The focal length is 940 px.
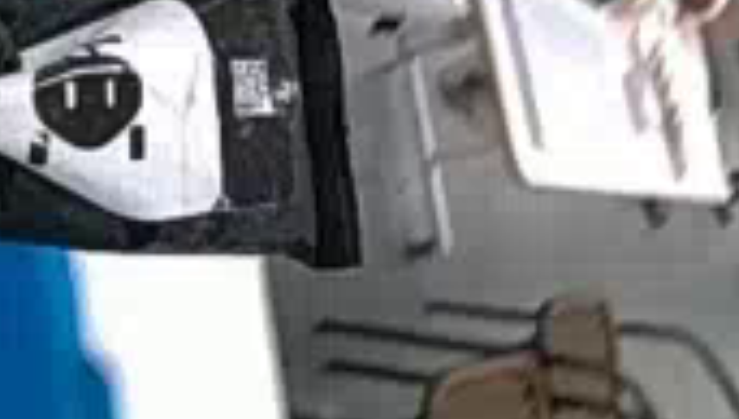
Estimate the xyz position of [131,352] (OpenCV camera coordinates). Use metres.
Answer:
(-0.099, 0.058, 0.390)

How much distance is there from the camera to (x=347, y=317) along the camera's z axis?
1932 millimetres

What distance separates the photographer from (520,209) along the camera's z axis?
286.8 cm

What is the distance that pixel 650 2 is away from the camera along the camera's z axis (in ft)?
5.486

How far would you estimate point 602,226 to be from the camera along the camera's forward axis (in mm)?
3532

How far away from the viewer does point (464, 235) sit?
248.2 centimetres

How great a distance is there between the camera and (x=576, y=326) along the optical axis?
1.801 metres

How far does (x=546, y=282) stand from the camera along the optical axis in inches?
115.16

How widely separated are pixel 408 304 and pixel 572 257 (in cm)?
115.6

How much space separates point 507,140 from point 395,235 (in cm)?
120.6

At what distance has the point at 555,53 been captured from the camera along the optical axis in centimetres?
114.2

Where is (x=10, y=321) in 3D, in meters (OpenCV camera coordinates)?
(-0.106, 0.033, 0.274)

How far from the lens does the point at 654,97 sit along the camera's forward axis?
1.536 metres

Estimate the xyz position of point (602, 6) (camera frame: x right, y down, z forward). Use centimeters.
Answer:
(34.6, -30.6, 140.1)
